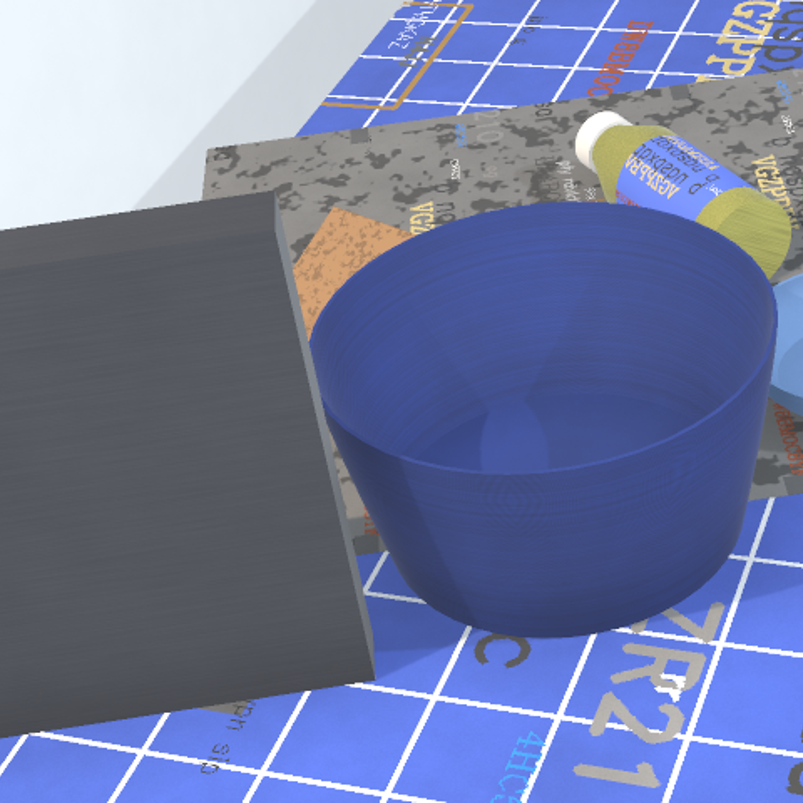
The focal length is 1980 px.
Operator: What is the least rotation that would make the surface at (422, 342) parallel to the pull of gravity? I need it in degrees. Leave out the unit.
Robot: 11
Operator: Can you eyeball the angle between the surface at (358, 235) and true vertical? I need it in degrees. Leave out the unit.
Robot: 63
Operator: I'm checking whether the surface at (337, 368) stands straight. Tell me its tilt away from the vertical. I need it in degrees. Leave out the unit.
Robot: 9
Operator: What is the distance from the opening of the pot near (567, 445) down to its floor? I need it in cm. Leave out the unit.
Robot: 8.5
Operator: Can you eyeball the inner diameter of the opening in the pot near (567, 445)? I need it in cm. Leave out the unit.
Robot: 17.2
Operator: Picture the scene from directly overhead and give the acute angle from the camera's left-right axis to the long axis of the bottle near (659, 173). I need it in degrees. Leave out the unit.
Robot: 63
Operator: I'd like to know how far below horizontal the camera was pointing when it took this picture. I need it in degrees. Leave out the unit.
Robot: 36
